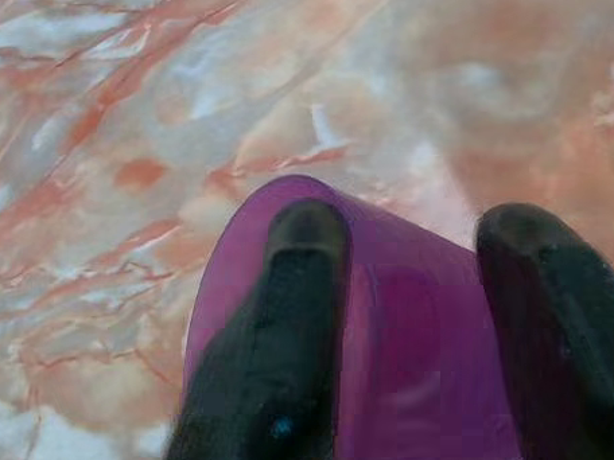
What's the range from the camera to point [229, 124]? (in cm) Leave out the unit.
27.1
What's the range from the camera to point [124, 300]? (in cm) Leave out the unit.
23.1
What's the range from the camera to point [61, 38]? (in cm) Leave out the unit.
36.0
